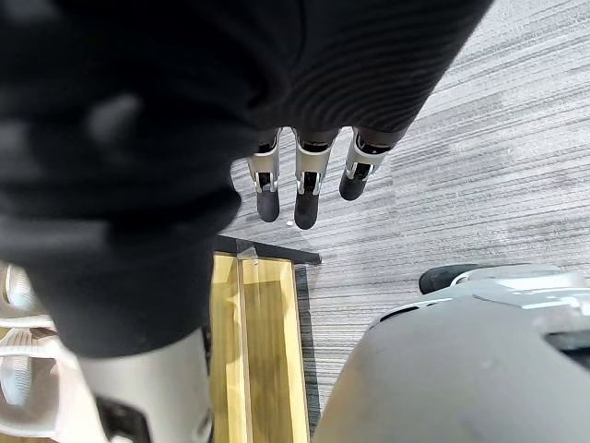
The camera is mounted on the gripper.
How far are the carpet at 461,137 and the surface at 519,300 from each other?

around 18.3 inches

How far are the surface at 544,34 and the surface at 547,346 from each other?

around 25.2 inches

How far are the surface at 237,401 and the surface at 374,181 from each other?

around 18.5 inches

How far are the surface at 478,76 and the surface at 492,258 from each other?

around 13.4 inches

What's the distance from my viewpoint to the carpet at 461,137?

around 20.3 inches

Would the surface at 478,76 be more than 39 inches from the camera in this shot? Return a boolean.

false

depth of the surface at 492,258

around 18.4 inches

